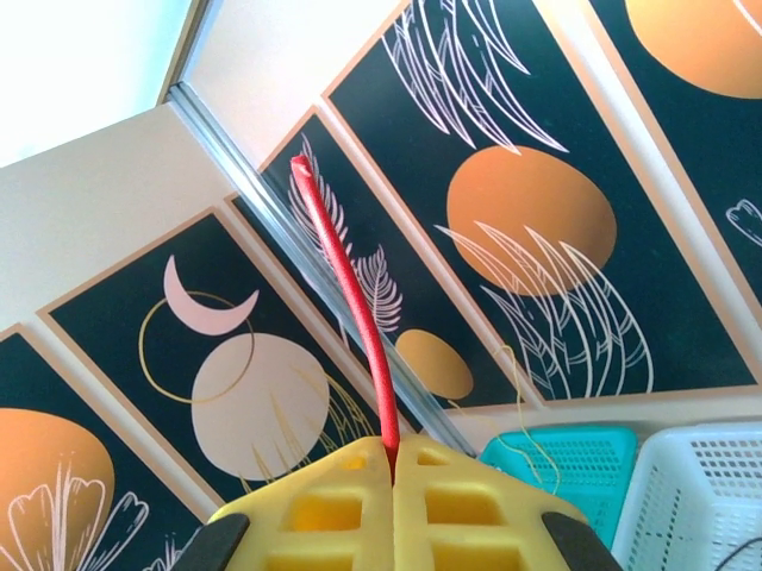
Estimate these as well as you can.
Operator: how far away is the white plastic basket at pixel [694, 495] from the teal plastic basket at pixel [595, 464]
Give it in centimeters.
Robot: ~14 centimetres
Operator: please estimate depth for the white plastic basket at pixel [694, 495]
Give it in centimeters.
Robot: 59 centimetres or so.
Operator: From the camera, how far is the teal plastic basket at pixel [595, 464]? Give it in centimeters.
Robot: It's 71 centimetres away.
